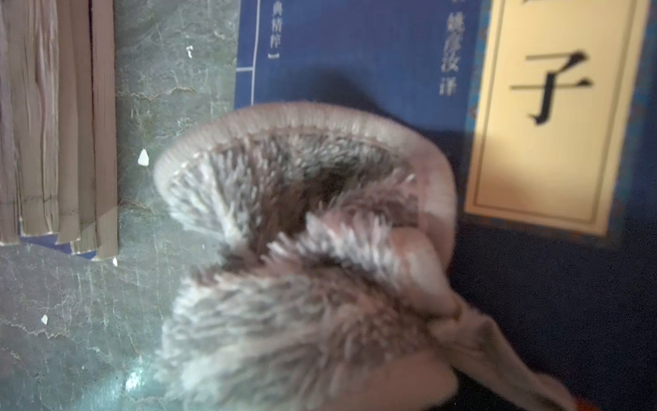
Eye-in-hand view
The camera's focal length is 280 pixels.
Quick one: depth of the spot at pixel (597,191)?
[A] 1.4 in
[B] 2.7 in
B

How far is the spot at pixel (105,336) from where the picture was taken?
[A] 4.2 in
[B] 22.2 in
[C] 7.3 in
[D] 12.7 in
C

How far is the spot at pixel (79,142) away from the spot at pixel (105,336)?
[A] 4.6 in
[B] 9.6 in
A

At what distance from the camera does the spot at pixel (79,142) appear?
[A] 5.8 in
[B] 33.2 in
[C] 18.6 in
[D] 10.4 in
A

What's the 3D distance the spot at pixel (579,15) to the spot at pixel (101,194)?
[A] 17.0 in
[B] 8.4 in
B

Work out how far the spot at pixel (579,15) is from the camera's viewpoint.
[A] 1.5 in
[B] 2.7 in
B

